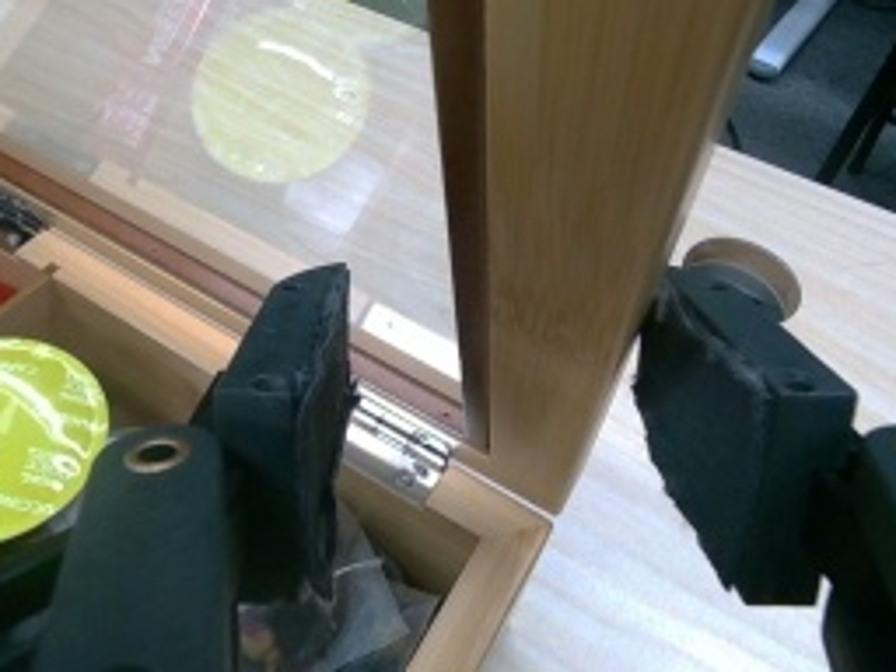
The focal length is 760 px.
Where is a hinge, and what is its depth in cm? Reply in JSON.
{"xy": [397, 449], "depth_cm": 18.1}
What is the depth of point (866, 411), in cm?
28.4
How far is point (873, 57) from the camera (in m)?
1.633
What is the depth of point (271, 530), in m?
0.067
